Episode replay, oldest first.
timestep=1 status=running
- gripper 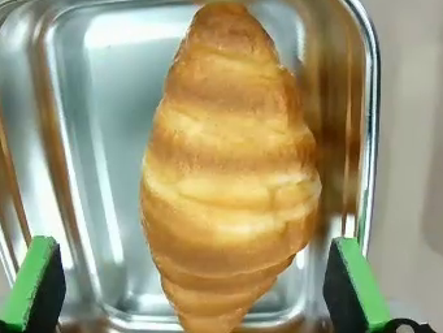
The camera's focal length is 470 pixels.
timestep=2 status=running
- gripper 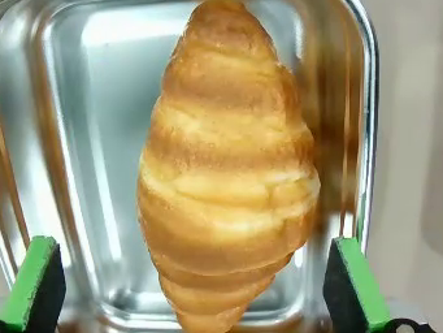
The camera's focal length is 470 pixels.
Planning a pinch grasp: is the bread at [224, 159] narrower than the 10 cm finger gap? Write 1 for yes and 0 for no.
1
